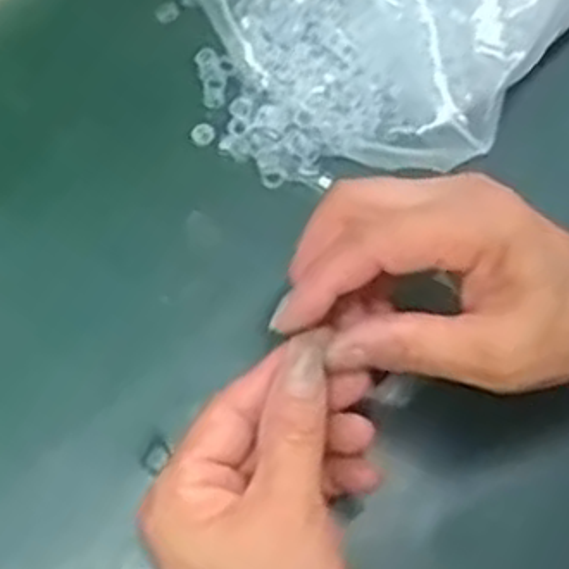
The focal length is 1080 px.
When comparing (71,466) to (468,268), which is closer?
(468,268)

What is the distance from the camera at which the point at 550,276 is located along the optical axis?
0.363 meters

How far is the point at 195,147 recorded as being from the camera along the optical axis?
46.2cm

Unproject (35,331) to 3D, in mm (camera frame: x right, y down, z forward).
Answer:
(-100, 19, 436)

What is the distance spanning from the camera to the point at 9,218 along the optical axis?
447 millimetres

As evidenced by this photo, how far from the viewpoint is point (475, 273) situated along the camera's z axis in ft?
1.190

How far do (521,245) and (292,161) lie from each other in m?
0.129

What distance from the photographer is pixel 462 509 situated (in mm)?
432

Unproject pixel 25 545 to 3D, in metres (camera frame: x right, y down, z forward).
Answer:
(-0.095, 0.094, 0.408)

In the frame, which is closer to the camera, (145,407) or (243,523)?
(243,523)

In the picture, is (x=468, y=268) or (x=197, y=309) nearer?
(x=468, y=268)

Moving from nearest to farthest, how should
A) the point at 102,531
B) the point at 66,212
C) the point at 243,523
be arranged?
the point at 243,523 → the point at 102,531 → the point at 66,212

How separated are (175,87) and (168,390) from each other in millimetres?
134

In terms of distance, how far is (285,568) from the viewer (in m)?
0.334

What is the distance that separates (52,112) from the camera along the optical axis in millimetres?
459

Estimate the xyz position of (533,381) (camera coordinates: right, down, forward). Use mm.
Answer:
(82, 31, 368)

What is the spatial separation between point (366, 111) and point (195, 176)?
0.078 m

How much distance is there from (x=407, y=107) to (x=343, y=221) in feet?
0.328

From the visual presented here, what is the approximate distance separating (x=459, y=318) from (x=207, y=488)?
0.100 m

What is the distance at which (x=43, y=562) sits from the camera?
16.02 inches

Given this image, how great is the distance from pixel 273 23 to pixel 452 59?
82mm

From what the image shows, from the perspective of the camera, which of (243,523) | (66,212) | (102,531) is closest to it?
(243,523)

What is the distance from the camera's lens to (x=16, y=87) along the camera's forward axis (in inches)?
18.05
